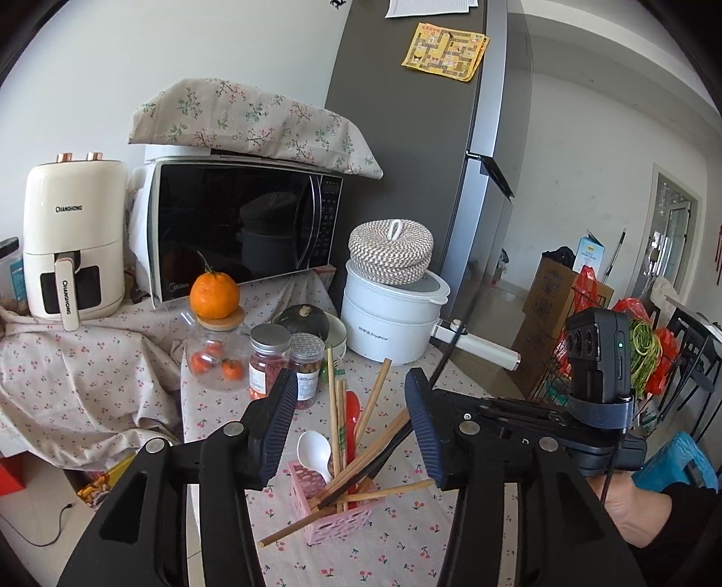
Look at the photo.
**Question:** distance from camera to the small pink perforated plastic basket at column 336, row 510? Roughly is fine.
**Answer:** About 215 mm.

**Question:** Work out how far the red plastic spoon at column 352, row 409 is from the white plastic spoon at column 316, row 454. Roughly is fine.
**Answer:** About 60 mm.

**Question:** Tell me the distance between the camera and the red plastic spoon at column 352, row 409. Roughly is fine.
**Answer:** About 267 mm.

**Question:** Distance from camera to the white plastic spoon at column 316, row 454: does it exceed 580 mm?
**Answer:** No.

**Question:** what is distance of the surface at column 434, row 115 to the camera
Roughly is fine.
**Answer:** About 624 mm.

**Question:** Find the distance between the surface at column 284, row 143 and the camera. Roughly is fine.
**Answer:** About 460 mm.

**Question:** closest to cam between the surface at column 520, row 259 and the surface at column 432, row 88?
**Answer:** The surface at column 432, row 88.

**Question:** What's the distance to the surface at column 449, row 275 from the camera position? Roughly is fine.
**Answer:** About 731 mm.

